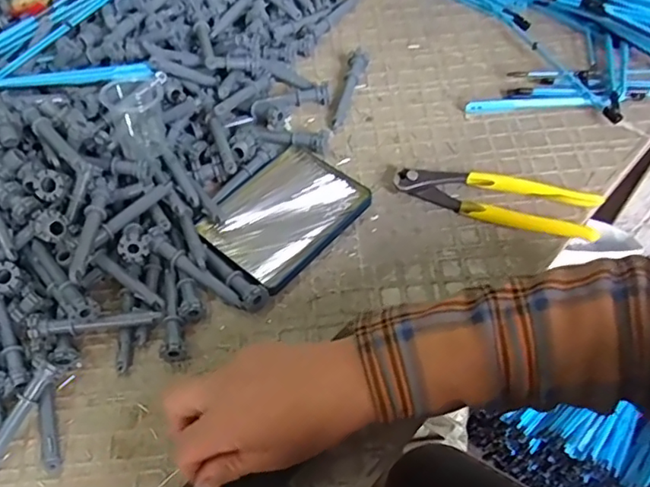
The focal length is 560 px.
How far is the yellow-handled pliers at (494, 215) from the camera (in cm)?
46.5
